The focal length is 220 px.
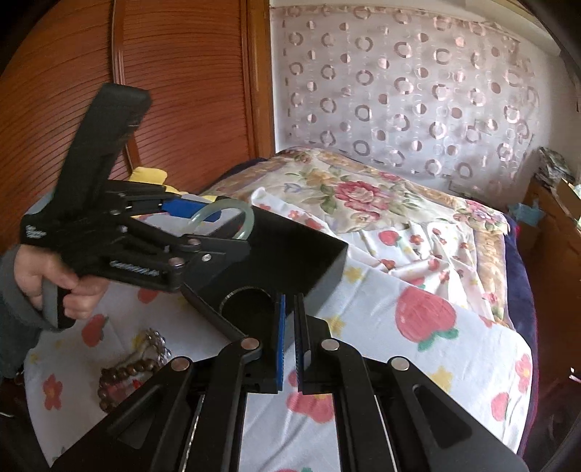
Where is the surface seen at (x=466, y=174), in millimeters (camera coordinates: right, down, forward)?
(1446, -578, 1336)

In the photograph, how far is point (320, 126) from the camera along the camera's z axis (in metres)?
1.859

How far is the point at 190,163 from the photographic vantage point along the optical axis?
920 millimetres

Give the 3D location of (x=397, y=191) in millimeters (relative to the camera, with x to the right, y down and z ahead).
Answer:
(527, -263, 986)

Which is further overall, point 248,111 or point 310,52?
point 310,52

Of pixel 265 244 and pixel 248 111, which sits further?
pixel 248 111

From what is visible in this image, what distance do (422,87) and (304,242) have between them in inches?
71.34

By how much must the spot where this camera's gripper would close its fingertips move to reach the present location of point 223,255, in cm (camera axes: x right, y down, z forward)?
(-4.7, -2.9, 2.1)

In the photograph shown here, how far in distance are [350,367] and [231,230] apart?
213mm

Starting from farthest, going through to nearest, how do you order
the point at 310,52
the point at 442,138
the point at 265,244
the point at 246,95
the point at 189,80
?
the point at 310,52 > the point at 442,138 > the point at 246,95 > the point at 189,80 > the point at 265,244

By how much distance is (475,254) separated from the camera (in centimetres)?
62.4

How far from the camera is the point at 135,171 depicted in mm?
531

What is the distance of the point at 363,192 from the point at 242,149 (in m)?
0.710

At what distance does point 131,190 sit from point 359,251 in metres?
0.609

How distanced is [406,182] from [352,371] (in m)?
1.233

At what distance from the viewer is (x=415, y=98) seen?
1.250 meters

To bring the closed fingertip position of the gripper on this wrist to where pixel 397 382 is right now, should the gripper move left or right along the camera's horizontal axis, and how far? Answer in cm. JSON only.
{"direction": "right", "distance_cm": 3.5}

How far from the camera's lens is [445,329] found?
0.602 ft

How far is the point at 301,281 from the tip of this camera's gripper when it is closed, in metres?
0.115

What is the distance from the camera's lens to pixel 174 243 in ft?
0.395

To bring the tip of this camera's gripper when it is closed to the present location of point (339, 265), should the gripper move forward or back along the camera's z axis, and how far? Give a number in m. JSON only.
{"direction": "forward", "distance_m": 0.079}

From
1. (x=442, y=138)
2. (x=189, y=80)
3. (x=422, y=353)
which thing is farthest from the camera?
(x=442, y=138)

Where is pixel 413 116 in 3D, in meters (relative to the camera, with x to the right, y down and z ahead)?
(0.979, -1.013, 1.350)

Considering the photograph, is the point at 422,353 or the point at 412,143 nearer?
the point at 422,353

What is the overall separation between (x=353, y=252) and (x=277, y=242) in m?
0.446

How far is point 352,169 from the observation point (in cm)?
114.9

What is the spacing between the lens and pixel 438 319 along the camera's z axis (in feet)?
0.641
